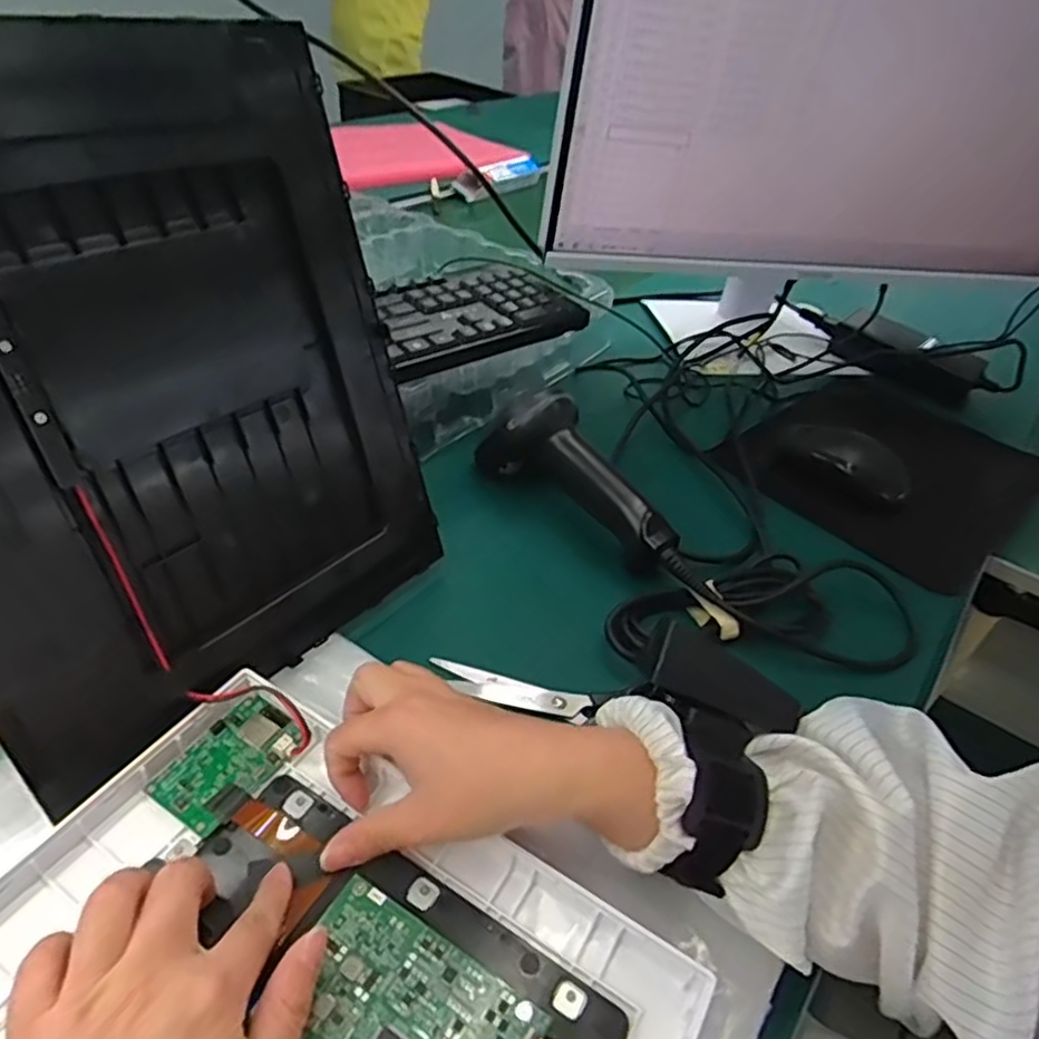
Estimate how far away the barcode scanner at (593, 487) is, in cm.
50.8
